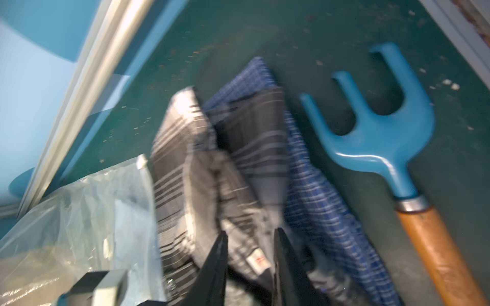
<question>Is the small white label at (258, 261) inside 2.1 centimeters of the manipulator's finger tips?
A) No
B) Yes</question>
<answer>A)</answer>
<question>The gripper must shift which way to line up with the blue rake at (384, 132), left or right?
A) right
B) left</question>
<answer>A)</answer>
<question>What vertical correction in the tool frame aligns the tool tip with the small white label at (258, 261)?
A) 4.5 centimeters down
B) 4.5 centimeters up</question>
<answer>A)</answer>
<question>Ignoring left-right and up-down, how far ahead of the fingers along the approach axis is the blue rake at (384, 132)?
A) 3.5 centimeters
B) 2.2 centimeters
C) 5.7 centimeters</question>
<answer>C)</answer>
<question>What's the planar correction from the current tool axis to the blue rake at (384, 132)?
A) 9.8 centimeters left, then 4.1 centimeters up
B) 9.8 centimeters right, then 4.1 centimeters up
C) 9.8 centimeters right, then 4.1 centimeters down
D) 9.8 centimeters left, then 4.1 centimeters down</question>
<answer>B)</answer>
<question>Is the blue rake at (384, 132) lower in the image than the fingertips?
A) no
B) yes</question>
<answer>A)</answer>
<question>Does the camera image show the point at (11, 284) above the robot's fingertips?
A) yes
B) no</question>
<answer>B)</answer>
